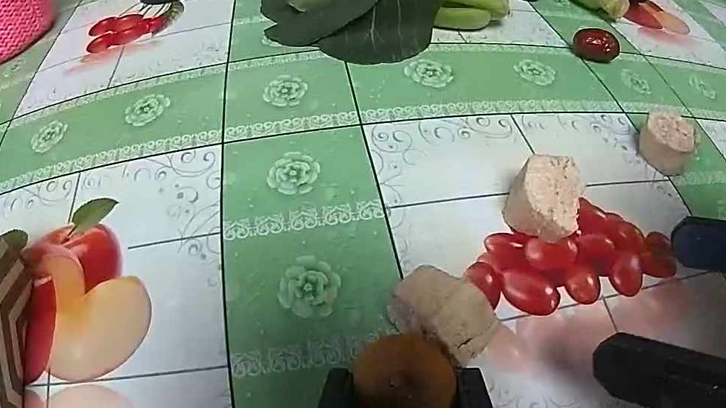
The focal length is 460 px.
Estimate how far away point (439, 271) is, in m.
0.125
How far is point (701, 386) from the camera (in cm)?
8.1
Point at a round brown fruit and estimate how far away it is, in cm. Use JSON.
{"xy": [406, 385], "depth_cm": 10.5}
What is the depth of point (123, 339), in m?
0.128
